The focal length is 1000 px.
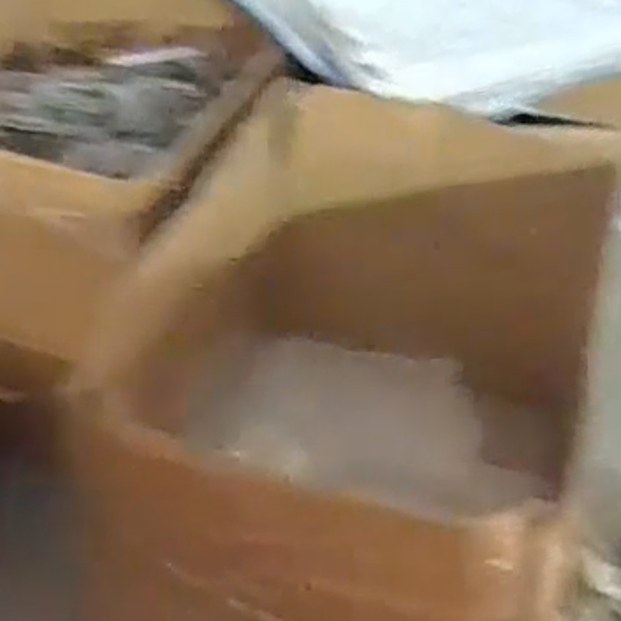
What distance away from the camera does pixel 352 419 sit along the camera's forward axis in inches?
28.95

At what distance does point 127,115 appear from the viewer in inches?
27.44

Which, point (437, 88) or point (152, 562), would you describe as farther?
point (437, 88)

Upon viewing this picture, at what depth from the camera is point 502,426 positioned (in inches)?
28.00

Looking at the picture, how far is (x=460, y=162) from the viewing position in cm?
69.1

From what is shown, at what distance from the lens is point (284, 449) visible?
27.90 inches

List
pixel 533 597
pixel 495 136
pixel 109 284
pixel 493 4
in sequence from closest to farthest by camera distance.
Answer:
pixel 533 597 → pixel 109 284 → pixel 495 136 → pixel 493 4

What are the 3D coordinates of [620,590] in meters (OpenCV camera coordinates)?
(0.198, 0.179, 0.640)

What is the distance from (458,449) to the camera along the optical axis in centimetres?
70.8

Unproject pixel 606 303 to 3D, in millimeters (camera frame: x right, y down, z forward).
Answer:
(290, -7, 971)

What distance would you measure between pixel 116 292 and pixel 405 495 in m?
0.271

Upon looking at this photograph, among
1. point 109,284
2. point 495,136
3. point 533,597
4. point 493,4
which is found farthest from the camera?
point 493,4

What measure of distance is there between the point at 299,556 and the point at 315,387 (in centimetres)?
32.5

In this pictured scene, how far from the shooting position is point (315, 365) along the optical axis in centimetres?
80.6

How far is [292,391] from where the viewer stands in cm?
77.2

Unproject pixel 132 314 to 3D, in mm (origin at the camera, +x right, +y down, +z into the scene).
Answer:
(-87, 1, 498)

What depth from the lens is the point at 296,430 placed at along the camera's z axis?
730 millimetres

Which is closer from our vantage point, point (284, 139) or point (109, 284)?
point (109, 284)

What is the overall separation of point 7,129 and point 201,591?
34.8 centimetres

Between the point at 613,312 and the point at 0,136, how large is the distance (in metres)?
0.597

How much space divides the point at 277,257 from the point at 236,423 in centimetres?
12.9

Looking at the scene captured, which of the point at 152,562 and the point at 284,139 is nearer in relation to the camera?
the point at 152,562

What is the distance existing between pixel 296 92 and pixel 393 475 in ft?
0.872
